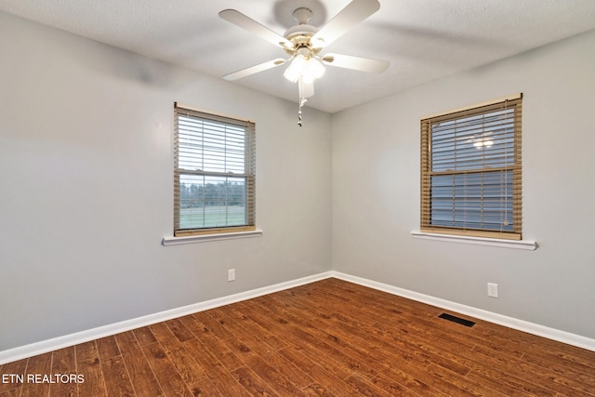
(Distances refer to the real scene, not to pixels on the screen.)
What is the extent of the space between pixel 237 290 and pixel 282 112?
87.5 inches

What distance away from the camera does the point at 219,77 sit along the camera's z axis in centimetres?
311

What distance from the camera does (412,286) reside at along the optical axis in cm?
336

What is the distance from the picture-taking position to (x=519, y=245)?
2568mm

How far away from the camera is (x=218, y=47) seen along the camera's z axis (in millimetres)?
2482

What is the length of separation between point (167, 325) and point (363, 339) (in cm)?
173

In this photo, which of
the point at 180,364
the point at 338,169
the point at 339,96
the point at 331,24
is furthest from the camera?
the point at 338,169

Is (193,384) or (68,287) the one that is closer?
(193,384)

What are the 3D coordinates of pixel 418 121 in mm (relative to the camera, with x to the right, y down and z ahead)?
(1384, -880, 3322)

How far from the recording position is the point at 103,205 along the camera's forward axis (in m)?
2.43

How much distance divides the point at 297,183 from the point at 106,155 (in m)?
2.16

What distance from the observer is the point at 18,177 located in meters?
2.09

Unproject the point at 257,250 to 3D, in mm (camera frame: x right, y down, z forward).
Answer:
(-479, 616, 3447)

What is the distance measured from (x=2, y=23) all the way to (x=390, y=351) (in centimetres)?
365

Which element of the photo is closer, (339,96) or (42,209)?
(42,209)

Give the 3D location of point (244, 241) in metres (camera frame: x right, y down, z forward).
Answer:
(-0.61, 0.49, 3.34)

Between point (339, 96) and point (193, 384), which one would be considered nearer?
point (193, 384)

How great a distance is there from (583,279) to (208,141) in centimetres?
350

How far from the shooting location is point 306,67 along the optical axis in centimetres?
200

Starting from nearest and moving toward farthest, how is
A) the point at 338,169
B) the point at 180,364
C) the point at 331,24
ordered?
the point at 331,24
the point at 180,364
the point at 338,169

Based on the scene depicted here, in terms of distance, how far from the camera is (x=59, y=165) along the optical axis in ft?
7.37

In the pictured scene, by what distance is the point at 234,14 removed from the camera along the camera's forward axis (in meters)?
1.56

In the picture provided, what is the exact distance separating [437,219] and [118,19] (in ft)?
11.2
